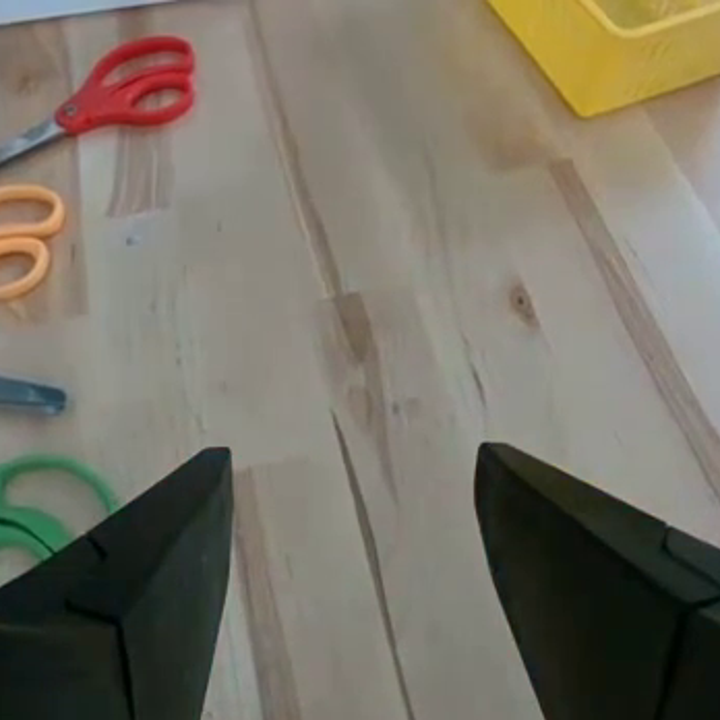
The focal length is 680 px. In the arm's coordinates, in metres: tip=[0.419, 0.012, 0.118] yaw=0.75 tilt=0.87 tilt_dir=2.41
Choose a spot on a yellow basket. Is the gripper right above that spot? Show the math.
Yellow basket: at (623, 50)
Where the gripper would land: (380, 612)
Gap right in the image ≈ 0.108 m
Gap up in the image ≈ 0.204 m
Image right, in the arm's axes = (cos(yaw), sin(yaw)) = (cos(0.75), sin(0.75)) = (0.732, 0.682)
Image up, in the arm's axes = (-sin(yaw), cos(yaw)) = (-0.682, 0.732)
Move = gap right × image right + gap up × image up = 0.108 × (0.732, 0.682) + 0.204 × (-0.682, 0.732) = (-0.060, 0.223) m
Goal = tip + move = (0.419, 0.012) + (-0.060, 0.223) = (0.359, 0.235) m
Distance to move = √((-0.060)² + 0.223²) = 0.231 m
Lined up (within 0.02 m)? 0.231 ≥ 0.02, so no
